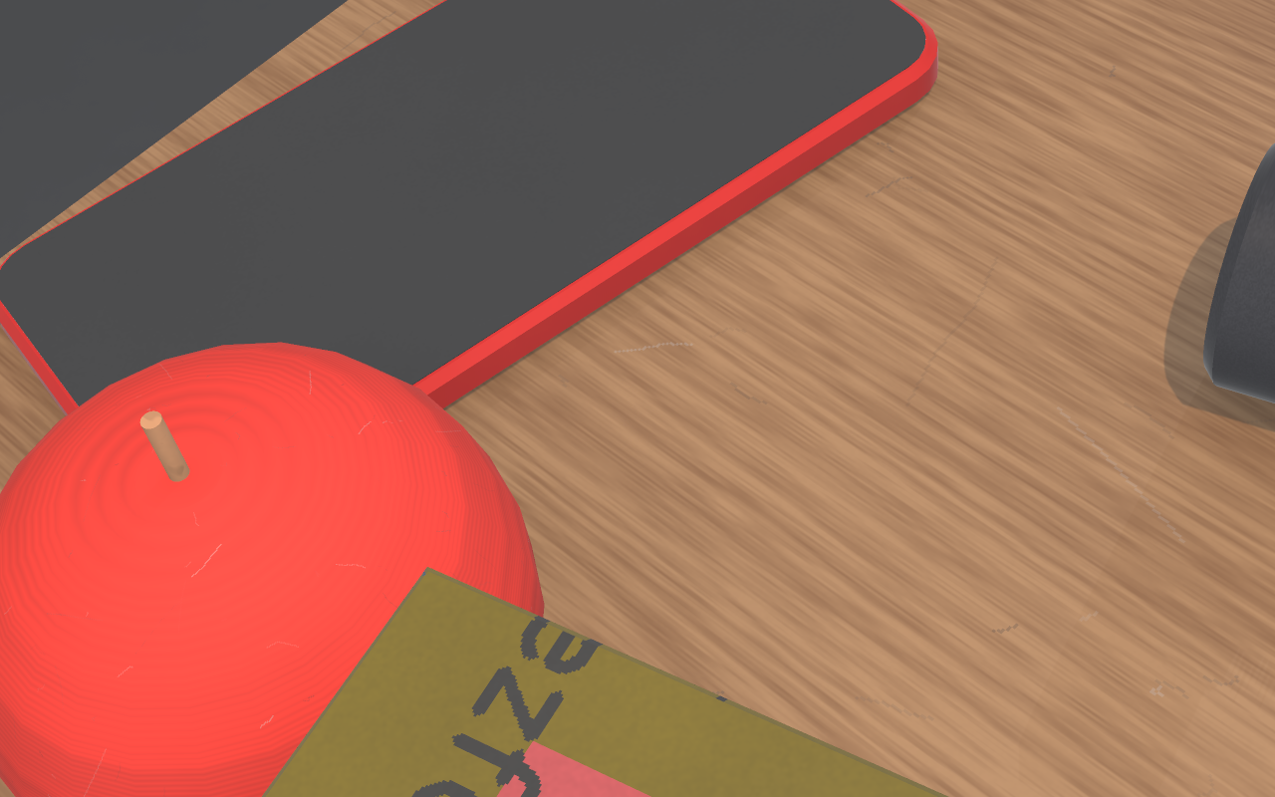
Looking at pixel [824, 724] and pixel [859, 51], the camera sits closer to pixel [824, 724].
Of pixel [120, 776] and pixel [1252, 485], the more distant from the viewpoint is pixel [1252, 485].
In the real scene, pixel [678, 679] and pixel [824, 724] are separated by 89 millimeters, point to point.
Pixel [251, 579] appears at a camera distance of 231 millimeters.
